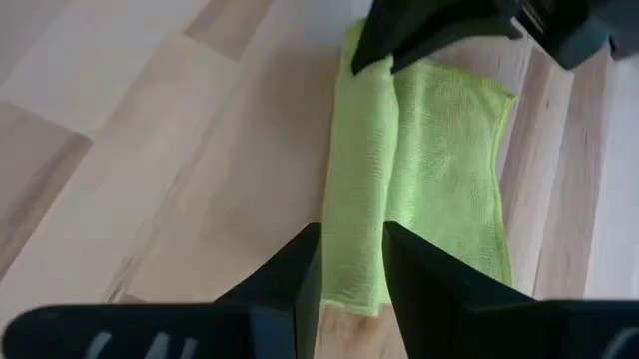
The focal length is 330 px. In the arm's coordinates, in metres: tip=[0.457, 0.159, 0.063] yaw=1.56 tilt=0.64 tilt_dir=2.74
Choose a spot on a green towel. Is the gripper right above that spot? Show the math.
Green towel: at (420, 118)
Where the gripper would land: (307, 243)
Offset right in the image ≈ 0.070 m
Offset up in the image ≈ 0.078 m
Image right, in the arm's axes = (cos(yaw), sin(yaw)) = (cos(1.56), sin(1.56)) = (0.011, 1.000)
Image up, in the arm's axes = (-sin(yaw), cos(yaw)) = (-1.000, 0.011)
Move = offset right * image right + offset up * image up = 0.070 * (0.011, 1.000) + 0.078 * (-1.000, 0.011) = (-0.077, 0.071) m
Goal = tip + move = (0.457, 0.159) + (-0.077, 0.071) = (0.380, 0.230) m
Length of the move = sqrt((-0.077)^2 + 0.071^2) = 0.105 m
Lined up (within 0.02 m)? 0.105 >= 0.02, so no
